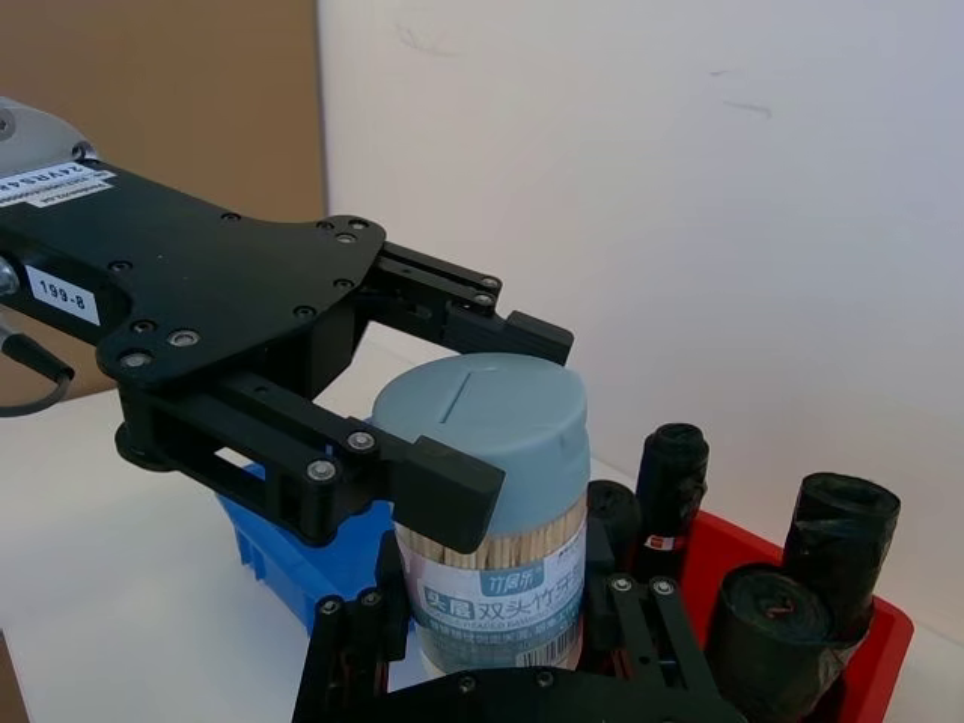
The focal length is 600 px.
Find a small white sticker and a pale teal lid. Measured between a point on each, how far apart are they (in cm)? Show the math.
Small white sticker: pixel (51, 289), depth ≈ 13.8 cm
Pale teal lid: pixel (509, 410), depth ≈ 12.2 cm
Difference in the image plane ≈ 11.0 cm
Depth difference = 13.8 - 12.2 = 1.6 cm
Total distance = √(difference in the image plane² + depth difference²) = √(11.0² + 1.6²) = 11.1 cm
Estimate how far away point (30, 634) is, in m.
0.410
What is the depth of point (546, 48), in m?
0.537
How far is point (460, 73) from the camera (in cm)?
61.7
